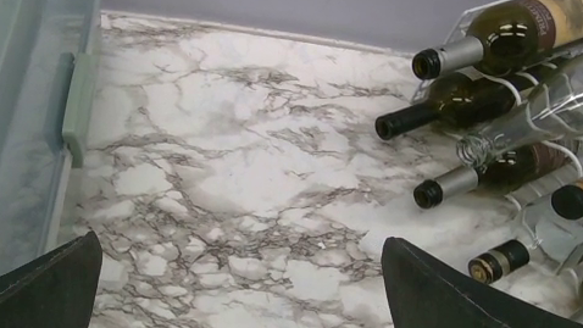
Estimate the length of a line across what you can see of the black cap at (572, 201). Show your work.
Real size ≈ 2.8 cm
Edges: (572, 184), (572, 218)
Size in the image = 218 - 184 = 34 px
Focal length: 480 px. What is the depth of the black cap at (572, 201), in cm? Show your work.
Distance from the camera = focal length * real size / size in the image = 480 * 2.8 / 34 = 39.5 cm
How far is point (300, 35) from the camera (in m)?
0.663
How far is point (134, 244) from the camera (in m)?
0.473
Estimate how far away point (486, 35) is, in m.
0.473
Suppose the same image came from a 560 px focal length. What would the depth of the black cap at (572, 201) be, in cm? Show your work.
Distance from the camera = focal length * real size / size in the image = 560 * 2.8 / 34 = 46.1 cm
